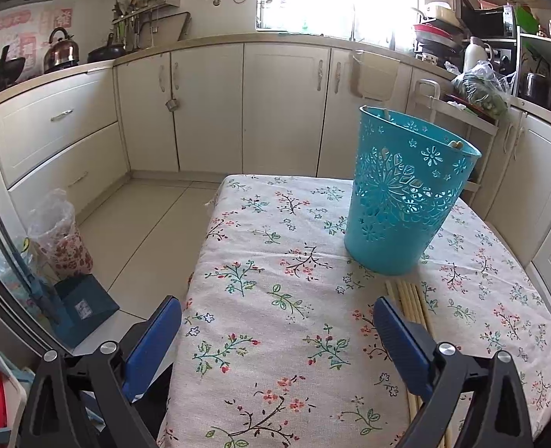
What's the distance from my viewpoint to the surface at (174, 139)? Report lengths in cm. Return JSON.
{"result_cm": 110.9}
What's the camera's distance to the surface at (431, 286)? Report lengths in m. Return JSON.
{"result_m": 0.228}
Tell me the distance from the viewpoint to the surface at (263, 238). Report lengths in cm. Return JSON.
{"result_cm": 28.0}
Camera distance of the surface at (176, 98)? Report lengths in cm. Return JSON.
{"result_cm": 97.3}
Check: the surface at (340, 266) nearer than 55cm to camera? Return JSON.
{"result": true}
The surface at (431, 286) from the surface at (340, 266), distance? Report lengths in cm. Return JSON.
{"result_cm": 11.6}
